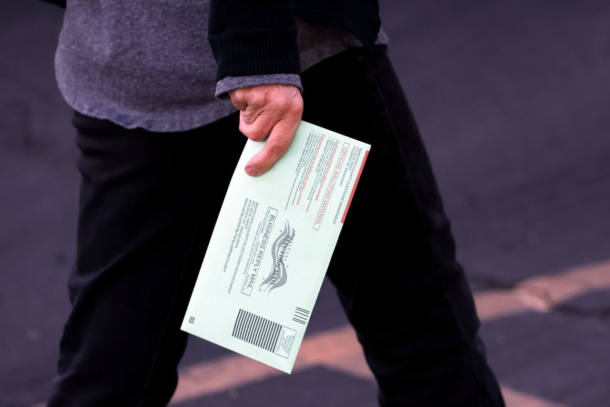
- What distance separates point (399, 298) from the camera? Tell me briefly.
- The distance between the lens and point (399, 298) is 1.41 m.
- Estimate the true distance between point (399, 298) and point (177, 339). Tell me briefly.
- The distance separating point (399, 298) and point (177, 339) is roughly 0.28 m.
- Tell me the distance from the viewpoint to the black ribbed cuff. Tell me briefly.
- The distance between the lens and the black ribbed cuff is 1.21 m.
